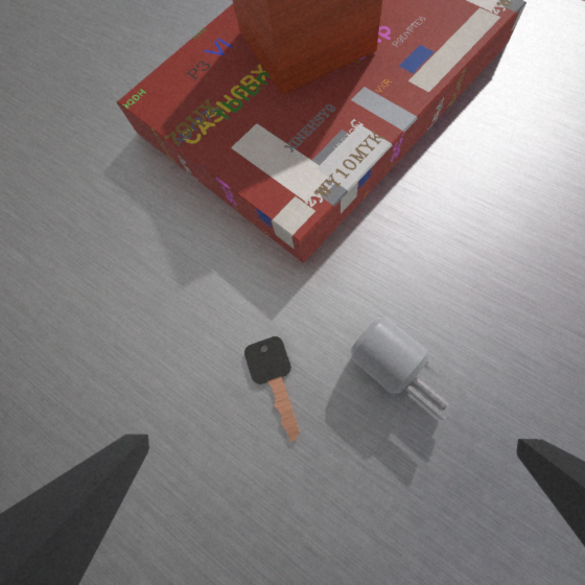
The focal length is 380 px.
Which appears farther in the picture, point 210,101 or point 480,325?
point 210,101

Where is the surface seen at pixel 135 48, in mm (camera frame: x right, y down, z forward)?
(-109, -169, 264)

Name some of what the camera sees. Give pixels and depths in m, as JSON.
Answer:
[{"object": "charger", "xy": [400, 364], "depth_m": 0.152}, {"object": "key", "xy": [273, 374], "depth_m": 0.178}, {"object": "box", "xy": [320, 123], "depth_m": 0.195}]

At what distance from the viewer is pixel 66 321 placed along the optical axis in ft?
0.66

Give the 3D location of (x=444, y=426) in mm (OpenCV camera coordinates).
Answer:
(66, 59, 167)

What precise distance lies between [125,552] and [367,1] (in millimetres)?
269

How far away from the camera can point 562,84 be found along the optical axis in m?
0.22

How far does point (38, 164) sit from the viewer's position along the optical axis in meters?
0.24

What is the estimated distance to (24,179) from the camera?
9.28 inches

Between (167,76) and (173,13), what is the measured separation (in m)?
0.10

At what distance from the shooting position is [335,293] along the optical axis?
191 millimetres

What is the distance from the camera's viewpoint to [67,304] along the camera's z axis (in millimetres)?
205

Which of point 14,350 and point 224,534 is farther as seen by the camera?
point 14,350

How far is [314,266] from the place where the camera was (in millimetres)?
197

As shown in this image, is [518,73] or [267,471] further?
[518,73]

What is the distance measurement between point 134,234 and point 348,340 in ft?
0.43

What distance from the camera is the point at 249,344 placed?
0.615 feet

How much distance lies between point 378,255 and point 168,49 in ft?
0.67
